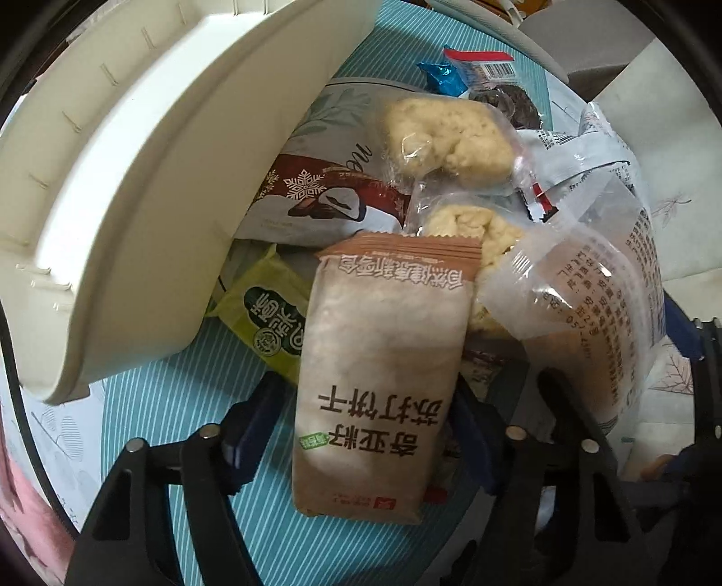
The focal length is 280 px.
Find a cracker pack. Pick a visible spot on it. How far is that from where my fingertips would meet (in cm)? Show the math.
Where the fingertips would meet: pixel (359, 378), depth ≈ 13.1 cm
Cracker pack: pixel (384, 374), depth ≈ 9.1 cm
Ahead = object depth − fingertip depth = 9.1 − 13.1 = -4.0 cm
Right of the fingertips ≈ 0.8 cm
Down from the fingertips ≈ -1.2 cm
Distance = √(ahead² + right² + down²) = √((-4.0)² + 0.8² + (-1.2)²) = 4.3 cm
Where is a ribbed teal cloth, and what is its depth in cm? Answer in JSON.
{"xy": [181, 406], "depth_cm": 11.4}
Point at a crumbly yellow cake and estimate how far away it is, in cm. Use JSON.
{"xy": [447, 140], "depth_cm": 11.7}
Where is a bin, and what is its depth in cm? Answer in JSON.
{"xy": [149, 189], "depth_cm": 5.3}
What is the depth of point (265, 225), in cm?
12.4
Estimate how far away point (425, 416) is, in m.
0.09
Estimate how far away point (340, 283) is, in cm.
9.3
